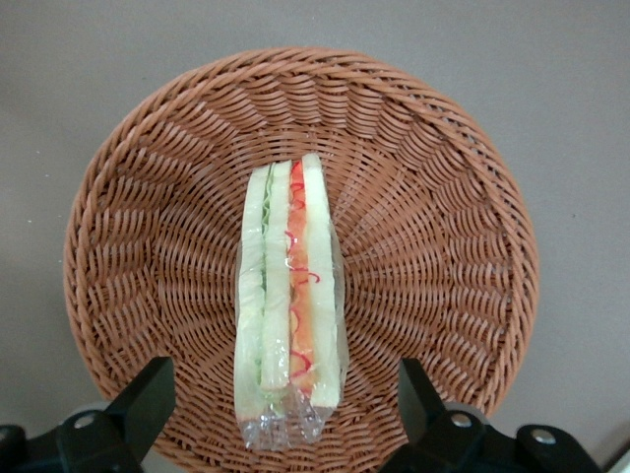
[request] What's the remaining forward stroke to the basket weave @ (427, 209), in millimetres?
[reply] 109
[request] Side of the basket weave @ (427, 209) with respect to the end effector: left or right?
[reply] right
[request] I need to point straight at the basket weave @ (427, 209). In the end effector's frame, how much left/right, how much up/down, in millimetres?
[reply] right by 88, then up by 57
